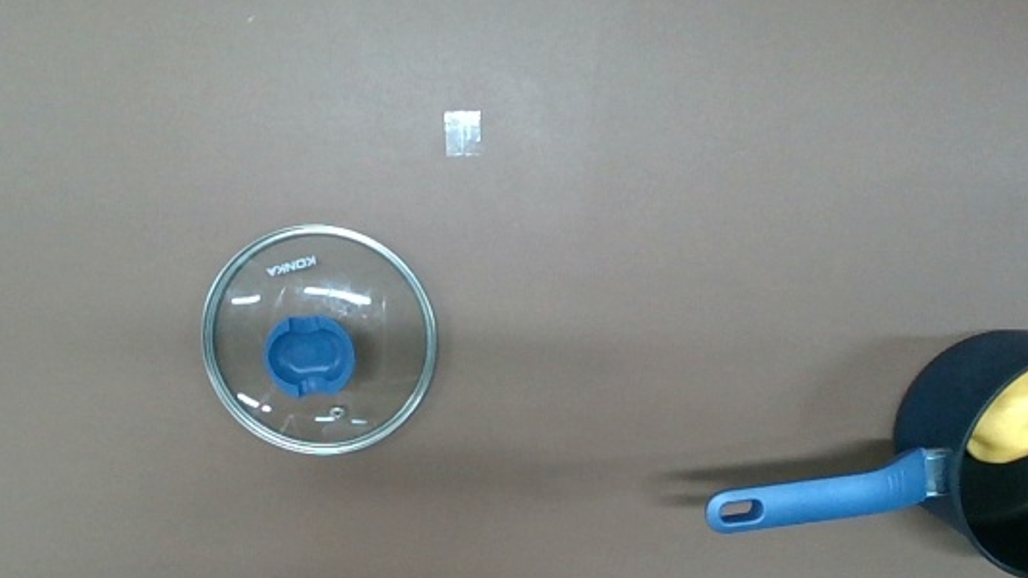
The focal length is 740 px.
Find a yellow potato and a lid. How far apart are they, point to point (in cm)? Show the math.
Yellow potato: pixel (1015, 425), depth ≈ 52.0 cm
Lid: pixel (318, 320), depth ≈ 49.7 cm
Difference across the image ≈ 49.3 cm
Depth difference = 52.0 − 49.7 = 2.3 cm
Distance = √(difference across the image² + depth difference²) = √(49.3² + 2.3²) = 49.4 cm
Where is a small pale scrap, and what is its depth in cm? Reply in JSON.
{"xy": [464, 127], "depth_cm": 51.5}
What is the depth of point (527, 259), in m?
0.54
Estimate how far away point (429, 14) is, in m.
0.50
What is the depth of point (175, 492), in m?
0.58
